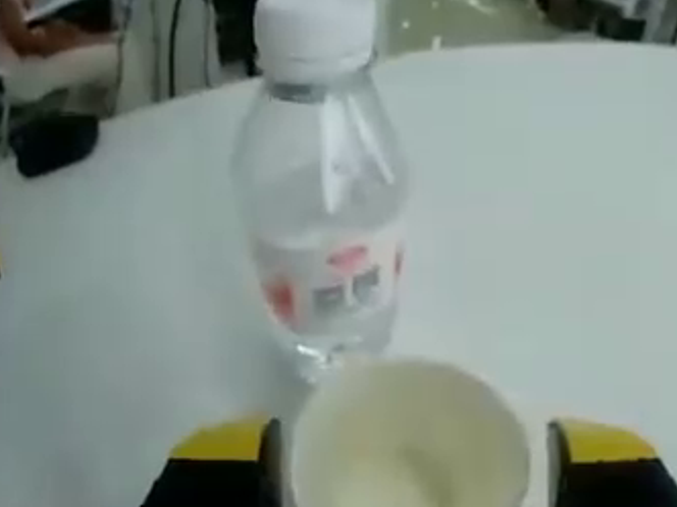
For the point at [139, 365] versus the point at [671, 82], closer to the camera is the point at [139, 365].
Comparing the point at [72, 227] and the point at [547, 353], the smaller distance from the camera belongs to the point at [547, 353].
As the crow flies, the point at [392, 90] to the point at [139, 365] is 34 cm.
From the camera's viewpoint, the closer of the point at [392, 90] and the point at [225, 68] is the point at [392, 90].
